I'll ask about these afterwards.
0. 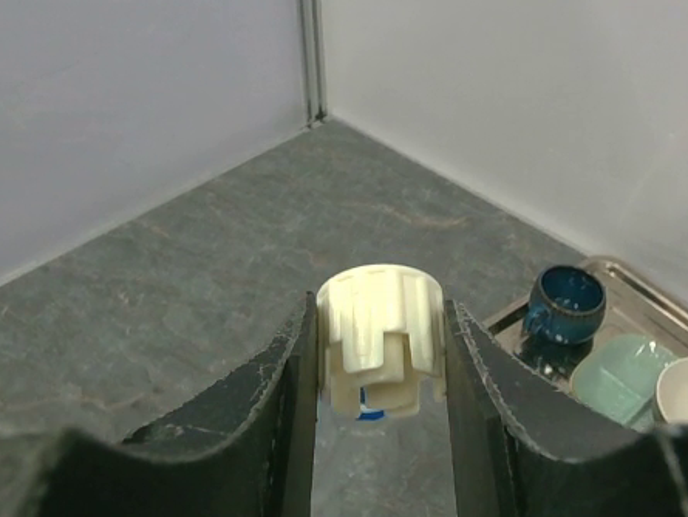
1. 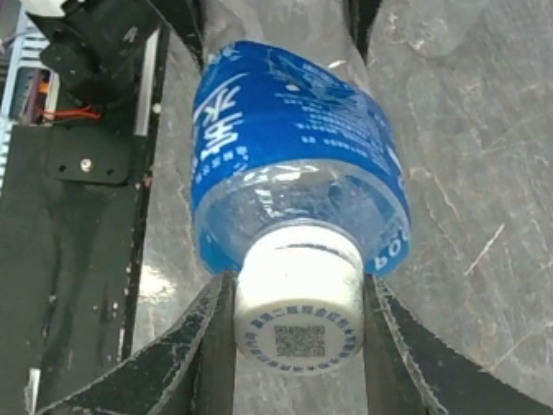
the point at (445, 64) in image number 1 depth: 66.1 centimeters
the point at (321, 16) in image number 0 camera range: 99.8 centimeters
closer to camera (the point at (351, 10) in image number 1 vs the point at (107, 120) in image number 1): The point at (351, 10) in image number 1
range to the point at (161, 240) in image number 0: 85.6 centimeters
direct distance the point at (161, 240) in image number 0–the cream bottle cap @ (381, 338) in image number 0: 76.8 centimeters
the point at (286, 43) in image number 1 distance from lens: 24.9 centimeters
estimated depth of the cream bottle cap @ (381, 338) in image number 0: 13.4 centimeters
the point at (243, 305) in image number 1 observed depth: 13.4 centimeters
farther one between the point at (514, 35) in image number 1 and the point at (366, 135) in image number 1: The point at (514, 35) in image number 1
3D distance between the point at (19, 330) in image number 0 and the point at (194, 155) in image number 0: 38.4 centimeters
